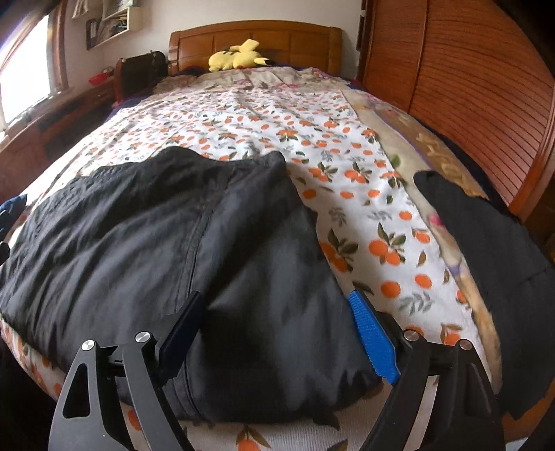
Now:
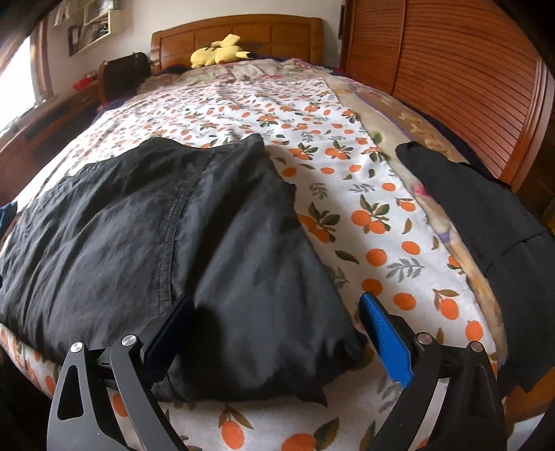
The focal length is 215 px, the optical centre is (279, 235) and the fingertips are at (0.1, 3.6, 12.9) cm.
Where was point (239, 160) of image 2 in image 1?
[261, 180]
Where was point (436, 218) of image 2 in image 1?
[448, 250]
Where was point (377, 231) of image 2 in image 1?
[392, 262]
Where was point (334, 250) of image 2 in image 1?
[352, 280]
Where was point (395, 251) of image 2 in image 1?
[408, 284]
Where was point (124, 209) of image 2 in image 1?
[144, 226]
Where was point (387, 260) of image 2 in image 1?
[401, 293]
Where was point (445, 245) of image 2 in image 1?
[455, 279]
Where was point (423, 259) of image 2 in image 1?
[433, 293]
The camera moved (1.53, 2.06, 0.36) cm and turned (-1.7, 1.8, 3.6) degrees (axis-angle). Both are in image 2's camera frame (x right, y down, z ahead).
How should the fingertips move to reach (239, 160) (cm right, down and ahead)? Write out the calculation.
In image 1: (261, 180)
Lens distortion: too large to triangulate
Estimated depth ~ 21.3 cm
Right of the camera ~ -4.2 cm
Down from the camera ~ -7.9 cm
Offset = (right, down, depth) - fingertips = (-4.2, -7.9, 21.3) - (0.1, 3.6, 12.9) = (-4.3, -11.5, 8.4) cm
Is that point where the fingertips would close? no
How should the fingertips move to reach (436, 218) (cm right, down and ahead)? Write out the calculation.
In image 1: (448, 250)
Lens distortion: too large to triangulate
Estimated depth ~ 21.1 cm
Right of the camera ~ 19.3 cm
Down from the camera ~ -2.1 cm
Offset = (right, down, depth) - fingertips = (19.3, -2.1, 21.1) - (0.1, 3.6, 12.9) = (19.2, -5.7, 8.2) cm
Is that point where the fingertips would close? no
